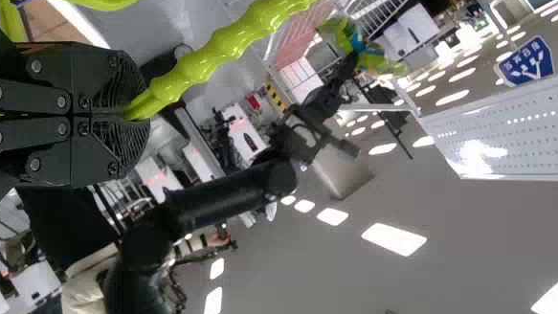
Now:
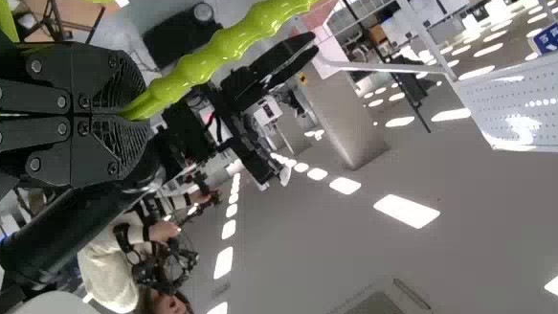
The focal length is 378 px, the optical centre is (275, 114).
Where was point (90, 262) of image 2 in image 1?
[72, 312]
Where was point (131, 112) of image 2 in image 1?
on the gripper
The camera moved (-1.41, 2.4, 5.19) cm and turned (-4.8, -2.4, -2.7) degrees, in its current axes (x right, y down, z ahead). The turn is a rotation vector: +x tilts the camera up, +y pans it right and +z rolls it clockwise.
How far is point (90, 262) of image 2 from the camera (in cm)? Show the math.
Same point in image 1: (72, 312)
Lens distortion: small
Corrected for the turn = (72, 312) rotated by (4.8, 2.4, 2.7) degrees = (91, 261)
Disparity in x = 91 - 90 = 1 px, too small to triangulate
Depth by eye ~ 179.7 cm
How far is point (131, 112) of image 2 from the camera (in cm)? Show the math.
Same point in image 1: it moves with the camera, so can't triangulate
Depth by eye ~ 20.0 cm
